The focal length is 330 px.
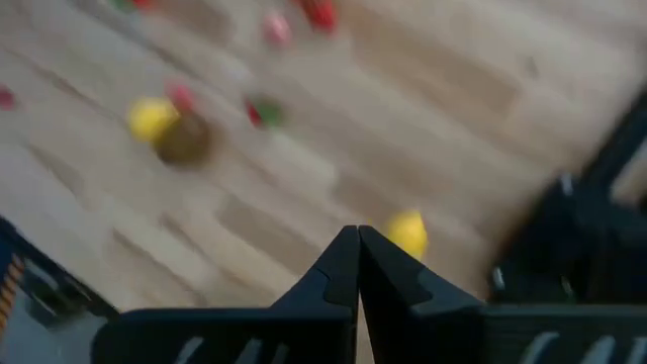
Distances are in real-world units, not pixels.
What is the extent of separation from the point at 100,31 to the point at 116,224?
247mm

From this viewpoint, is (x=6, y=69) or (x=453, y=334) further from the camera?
(x=6, y=69)

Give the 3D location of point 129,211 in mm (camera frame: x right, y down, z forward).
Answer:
(-257, 36, 421)

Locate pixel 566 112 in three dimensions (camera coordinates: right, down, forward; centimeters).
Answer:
(22.8, -6.8, 31.1)

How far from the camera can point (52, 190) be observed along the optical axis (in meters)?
0.45

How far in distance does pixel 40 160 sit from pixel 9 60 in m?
0.14

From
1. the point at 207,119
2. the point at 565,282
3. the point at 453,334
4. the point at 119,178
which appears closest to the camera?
the point at 453,334

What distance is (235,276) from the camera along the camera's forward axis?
1.300ft

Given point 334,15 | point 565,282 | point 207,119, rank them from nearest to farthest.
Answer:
point 565,282 → point 334,15 → point 207,119

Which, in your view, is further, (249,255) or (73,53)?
(73,53)

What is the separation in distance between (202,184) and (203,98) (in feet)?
0.34

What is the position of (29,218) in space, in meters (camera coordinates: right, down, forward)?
(-0.421, 0.049, 0.457)

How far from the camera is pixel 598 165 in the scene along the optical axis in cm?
30.2

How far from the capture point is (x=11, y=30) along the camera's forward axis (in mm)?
439

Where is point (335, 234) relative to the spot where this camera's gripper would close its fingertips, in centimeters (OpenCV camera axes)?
(-0.3, 3.7, 25.8)

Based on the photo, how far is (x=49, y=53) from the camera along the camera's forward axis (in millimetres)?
430

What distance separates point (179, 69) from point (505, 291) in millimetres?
432

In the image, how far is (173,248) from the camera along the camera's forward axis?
411mm

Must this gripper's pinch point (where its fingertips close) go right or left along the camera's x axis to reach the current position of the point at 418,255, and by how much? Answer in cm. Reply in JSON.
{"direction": "right", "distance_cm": 8.2}

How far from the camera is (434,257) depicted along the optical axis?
0.35 m

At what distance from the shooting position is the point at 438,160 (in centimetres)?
33.9

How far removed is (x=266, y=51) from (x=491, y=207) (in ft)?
0.97

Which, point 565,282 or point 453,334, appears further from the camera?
point 565,282

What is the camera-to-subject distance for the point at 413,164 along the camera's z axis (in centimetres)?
34.4

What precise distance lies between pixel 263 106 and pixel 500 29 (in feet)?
0.84

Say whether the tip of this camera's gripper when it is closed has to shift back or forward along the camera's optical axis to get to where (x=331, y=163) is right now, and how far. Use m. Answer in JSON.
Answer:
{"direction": "forward", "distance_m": 0.253}

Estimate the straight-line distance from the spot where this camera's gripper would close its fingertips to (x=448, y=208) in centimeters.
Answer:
25.8
